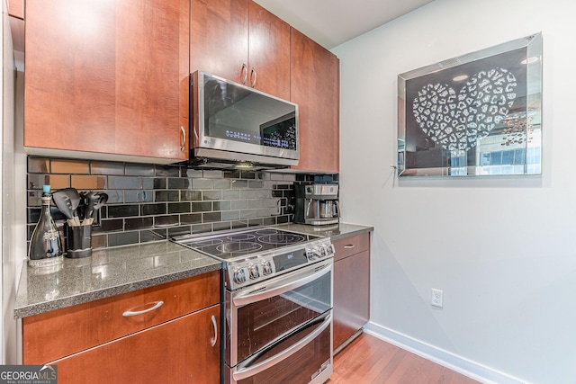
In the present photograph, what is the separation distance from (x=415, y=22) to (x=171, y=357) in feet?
8.52

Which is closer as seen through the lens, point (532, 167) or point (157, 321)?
point (157, 321)

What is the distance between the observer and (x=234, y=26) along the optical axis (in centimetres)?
160

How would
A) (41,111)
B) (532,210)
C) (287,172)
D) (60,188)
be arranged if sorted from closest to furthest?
(41,111), (60,188), (532,210), (287,172)

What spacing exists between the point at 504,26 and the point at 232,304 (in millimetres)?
2226

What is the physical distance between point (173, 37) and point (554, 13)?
207 centimetres

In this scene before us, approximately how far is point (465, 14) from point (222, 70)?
1.65 metres

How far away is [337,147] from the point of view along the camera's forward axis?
8.08 feet

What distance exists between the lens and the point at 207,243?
1.63m

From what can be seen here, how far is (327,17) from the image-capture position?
2.07 m

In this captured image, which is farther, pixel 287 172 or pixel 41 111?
pixel 287 172

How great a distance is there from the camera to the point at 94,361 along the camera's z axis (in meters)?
0.90

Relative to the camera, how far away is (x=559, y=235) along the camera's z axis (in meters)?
1.46

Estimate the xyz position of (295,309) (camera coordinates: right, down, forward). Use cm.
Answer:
(4, 65, 147)

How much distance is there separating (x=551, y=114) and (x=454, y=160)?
51 centimetres

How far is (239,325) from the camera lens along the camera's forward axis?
1215 mm

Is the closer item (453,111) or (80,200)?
(80,200)

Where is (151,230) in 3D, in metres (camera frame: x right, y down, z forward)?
(-0.82, 0.23, 1.59)

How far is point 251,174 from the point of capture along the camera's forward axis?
213 centimetres

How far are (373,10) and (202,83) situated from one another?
1.48 m

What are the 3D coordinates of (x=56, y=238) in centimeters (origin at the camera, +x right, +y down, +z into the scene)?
(-102, 21, 118)

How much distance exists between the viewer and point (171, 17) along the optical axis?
4.39ft

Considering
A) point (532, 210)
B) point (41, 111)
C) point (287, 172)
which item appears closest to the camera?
point (41, 111)
